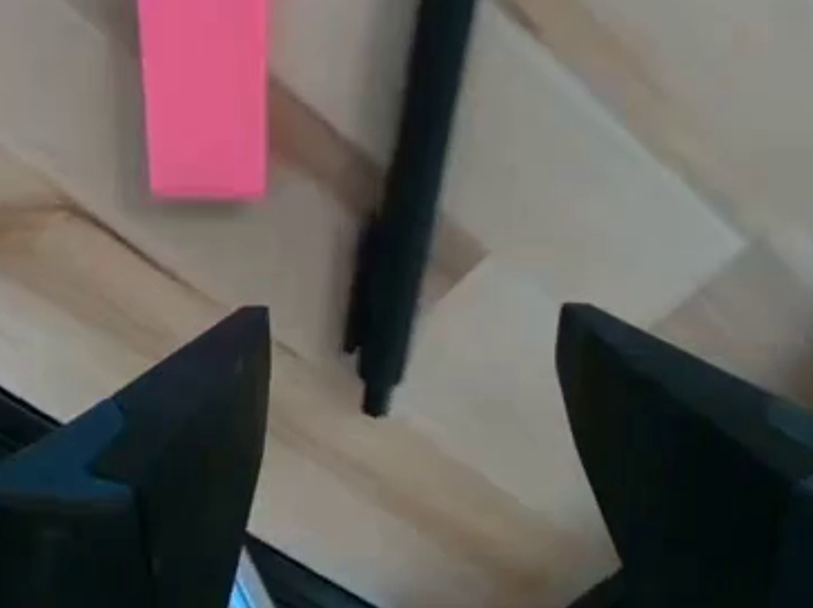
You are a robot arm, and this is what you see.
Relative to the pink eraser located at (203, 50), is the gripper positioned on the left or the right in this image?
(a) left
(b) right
b
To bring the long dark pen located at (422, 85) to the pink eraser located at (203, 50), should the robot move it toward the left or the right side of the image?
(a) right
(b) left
b
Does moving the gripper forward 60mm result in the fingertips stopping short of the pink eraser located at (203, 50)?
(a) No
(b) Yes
a
